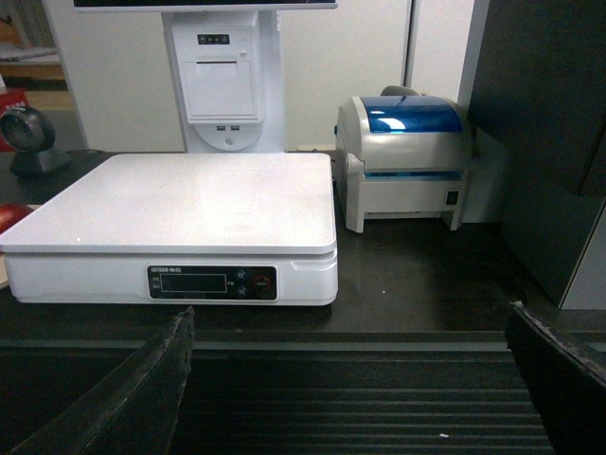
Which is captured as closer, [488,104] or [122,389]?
[122,389]

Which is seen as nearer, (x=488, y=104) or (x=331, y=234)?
(x=331, y=234)

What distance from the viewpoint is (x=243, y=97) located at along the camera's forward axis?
61.0 cm

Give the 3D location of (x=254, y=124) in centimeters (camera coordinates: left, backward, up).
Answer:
(9.5, -65.5, 19.1)

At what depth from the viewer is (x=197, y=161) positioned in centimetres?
58.6

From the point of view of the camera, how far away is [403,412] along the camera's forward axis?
45.2cm

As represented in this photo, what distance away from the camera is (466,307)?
42.7 centimetres

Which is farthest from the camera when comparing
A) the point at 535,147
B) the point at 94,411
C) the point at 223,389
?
the point at 223,389

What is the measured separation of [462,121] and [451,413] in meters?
0.372

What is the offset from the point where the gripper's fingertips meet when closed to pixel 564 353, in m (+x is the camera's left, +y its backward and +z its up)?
(-0.045, 0.021, -0.002)

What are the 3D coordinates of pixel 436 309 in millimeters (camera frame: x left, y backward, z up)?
(-140, -424, -81)

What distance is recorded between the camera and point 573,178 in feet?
0.996

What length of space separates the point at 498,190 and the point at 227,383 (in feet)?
1.461

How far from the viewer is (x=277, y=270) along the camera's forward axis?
0.382m

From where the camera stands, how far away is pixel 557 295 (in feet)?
1.389

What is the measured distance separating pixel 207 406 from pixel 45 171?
629mm

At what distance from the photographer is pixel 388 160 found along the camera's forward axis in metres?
0.511

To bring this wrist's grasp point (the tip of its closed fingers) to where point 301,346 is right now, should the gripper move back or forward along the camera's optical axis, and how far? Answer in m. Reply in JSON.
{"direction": "forward", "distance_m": 0.304}

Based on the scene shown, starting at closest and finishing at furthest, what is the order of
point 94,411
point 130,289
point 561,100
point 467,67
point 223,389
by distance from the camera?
point 94,411
point 561,100
point 130,289
point 223,389
point 467,67

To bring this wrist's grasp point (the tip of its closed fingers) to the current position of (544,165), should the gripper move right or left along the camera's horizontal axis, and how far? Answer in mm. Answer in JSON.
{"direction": "right", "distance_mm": 203}

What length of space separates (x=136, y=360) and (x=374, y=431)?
455 millimetres

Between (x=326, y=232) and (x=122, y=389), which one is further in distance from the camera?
(x=326, y=232)

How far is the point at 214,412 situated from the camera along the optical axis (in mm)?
450

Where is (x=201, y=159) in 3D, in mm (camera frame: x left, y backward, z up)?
(168, -595, 119)

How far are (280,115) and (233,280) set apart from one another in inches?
15.14

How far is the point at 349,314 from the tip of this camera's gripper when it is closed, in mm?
325

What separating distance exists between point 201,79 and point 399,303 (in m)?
0.452
